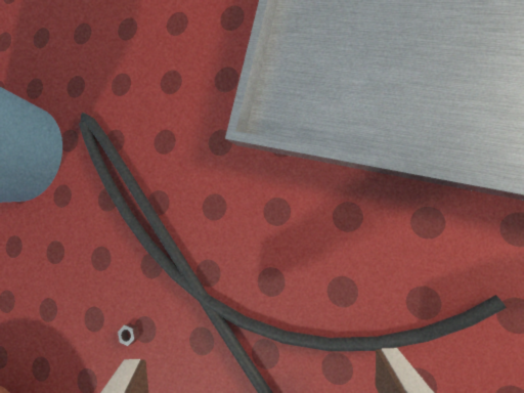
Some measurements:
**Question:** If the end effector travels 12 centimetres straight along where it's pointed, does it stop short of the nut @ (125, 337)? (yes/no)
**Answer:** no

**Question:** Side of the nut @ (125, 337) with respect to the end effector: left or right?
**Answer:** left

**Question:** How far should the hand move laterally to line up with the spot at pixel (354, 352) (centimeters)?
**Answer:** 4.3 centimetres right

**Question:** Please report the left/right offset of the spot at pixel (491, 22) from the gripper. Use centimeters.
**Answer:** 10.0 centimetres right

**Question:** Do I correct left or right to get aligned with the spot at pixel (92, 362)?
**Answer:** left

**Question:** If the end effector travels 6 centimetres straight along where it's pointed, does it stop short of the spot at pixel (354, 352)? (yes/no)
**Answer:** no

